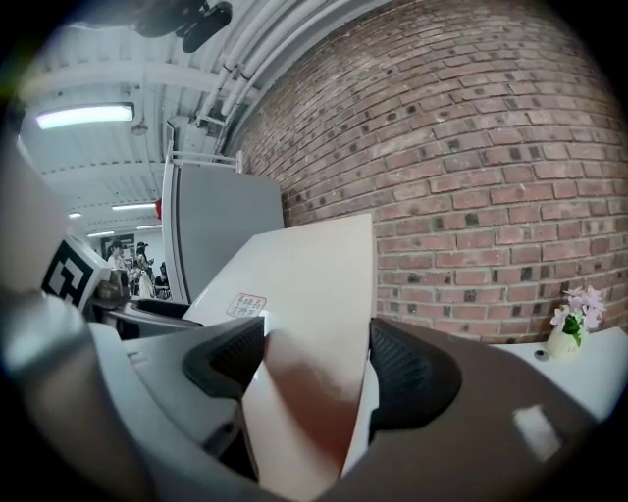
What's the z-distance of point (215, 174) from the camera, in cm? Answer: Point (215, 174) sits about 50.3 cm away.
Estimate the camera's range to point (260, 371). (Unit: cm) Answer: Somewhere near 7.7 cm.
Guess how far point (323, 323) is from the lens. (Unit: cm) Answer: It's about 9.0 cm away.
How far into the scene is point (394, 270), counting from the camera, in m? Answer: Estimated at 0.482 m.
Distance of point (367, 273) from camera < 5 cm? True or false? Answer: False
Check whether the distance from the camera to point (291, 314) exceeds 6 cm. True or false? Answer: True
